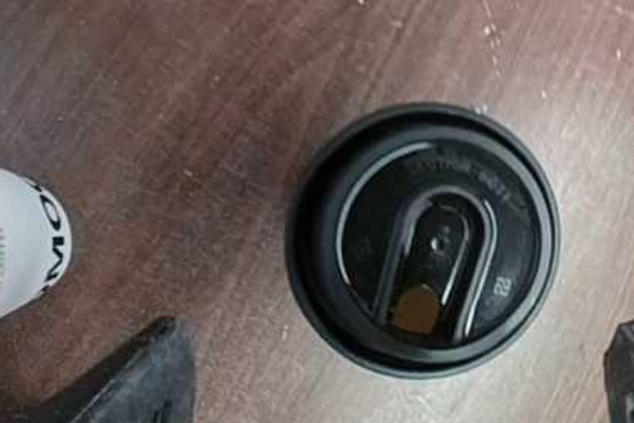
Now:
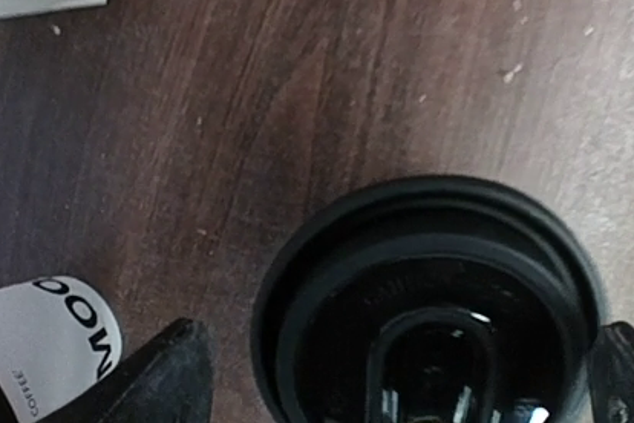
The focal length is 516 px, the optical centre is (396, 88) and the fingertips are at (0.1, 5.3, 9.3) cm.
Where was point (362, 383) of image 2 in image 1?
[387, 239]
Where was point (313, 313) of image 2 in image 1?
[367, 174]
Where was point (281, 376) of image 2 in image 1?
[324, 227]
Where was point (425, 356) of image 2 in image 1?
[436, 230]
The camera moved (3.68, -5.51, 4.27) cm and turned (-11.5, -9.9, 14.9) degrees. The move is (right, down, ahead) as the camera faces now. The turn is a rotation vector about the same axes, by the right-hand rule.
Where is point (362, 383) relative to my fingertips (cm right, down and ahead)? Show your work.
Match in image 1: (387, 239)
Lens distortion: too large to triangulate
Depth ~ 10.1 cm
Right of the camera ~ -0.8 cm
Down from the camera ~ 6.5 cm
From the fingertips = (right, down, depth) - fingertips = (-0.8, 6.5, 10.1) - (0.1, 5.3, 9.3) = (-0.9, 1.2, 0.8) cm
Between the fingers? maybe
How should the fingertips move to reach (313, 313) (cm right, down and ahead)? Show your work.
Match in image 1: (367, 174)
Lens distortion: large, but it has little effect on this depth
With the camera's turn undone = (367, 174) rotated by (11.5, 9.9, -14.9) degrees = (465, 64)
Parallax in y = 64 - 313 = -249 px
Pixels from centre = 64 - 88 = -24 px
Depth = (focal length * move down - pixels from centre * move ahead) / parallax = (516 * (-5.51) - (-24) * 4.27) / (-249) = (-2843.16 - (-102.48)) / (-249) = -2740.68 / (-249) = 11.0 cm
Right of the camera ~ -1.9 cm
Down from the camera ~ 5.2 cm
From the fingertips = (right, down, depth) - fingertips = (-1.9, 5.2, 11.0) - (0.1, 5.3, 9.3) = (-2.0, -0.1, 1.7) cm
Between the fingers? no
